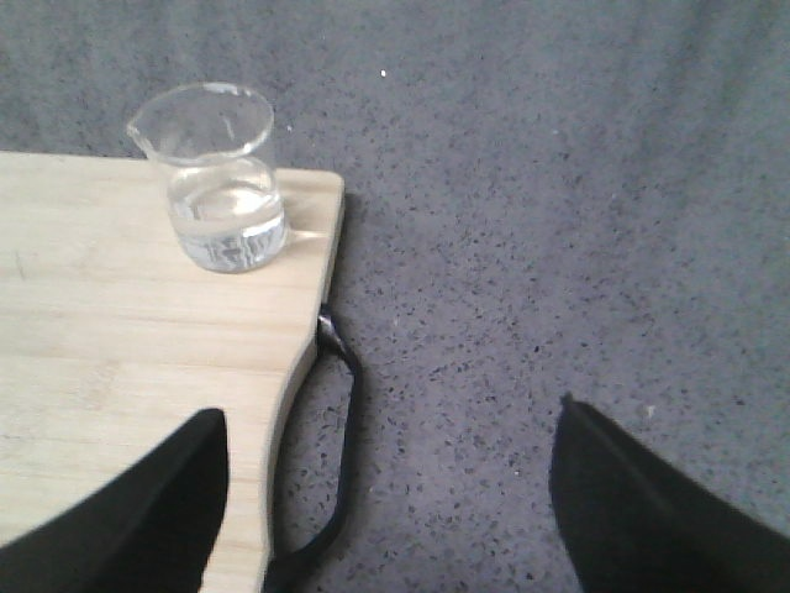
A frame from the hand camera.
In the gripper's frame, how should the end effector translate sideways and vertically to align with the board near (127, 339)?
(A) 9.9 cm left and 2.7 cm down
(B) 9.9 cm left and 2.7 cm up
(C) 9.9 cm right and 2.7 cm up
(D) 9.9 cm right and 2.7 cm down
(A) 9.9 cm left and 2.7 cm down

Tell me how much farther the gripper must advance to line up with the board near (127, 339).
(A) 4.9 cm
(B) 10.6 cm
(B) 10.6 cm

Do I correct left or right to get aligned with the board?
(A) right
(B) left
(B) left

